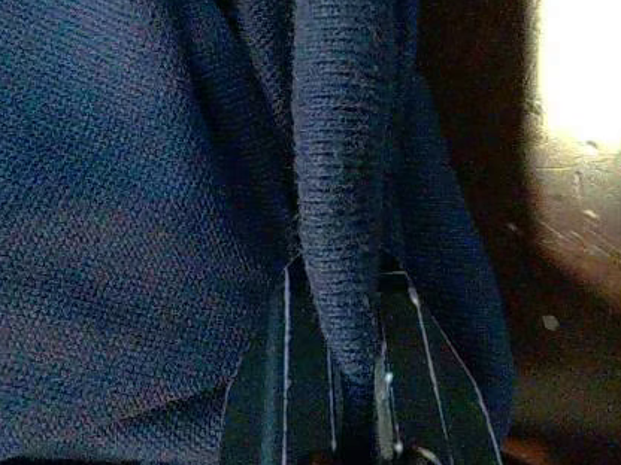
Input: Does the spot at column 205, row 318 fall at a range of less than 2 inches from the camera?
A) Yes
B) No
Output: B
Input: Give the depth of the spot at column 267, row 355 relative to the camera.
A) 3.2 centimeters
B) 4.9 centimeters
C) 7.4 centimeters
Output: C
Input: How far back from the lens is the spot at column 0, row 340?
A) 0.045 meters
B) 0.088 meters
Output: B
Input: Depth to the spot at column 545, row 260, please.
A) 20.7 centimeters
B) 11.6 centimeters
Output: B
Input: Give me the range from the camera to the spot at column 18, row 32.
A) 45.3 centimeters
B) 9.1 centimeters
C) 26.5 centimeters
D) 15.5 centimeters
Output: B
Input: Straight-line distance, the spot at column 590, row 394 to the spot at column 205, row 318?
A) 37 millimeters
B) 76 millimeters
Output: B
